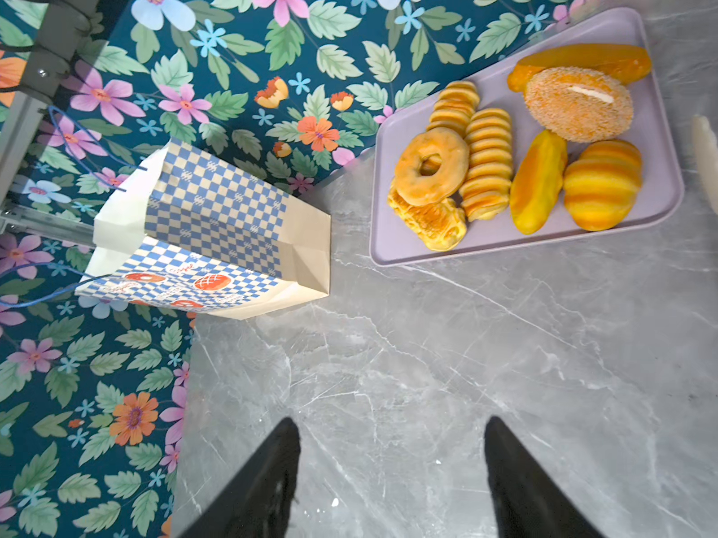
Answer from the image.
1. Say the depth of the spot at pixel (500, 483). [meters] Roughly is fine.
The spot at pixel (500, 483) sits about 0.07m away.
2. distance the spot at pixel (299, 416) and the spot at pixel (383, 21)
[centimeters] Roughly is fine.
approx 58cm
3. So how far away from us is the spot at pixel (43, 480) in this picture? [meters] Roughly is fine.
It's 0.65m away.
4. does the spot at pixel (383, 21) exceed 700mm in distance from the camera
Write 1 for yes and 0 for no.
0
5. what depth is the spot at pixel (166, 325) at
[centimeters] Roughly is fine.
About 86cm from the camera.
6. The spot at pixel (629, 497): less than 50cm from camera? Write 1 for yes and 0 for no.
1
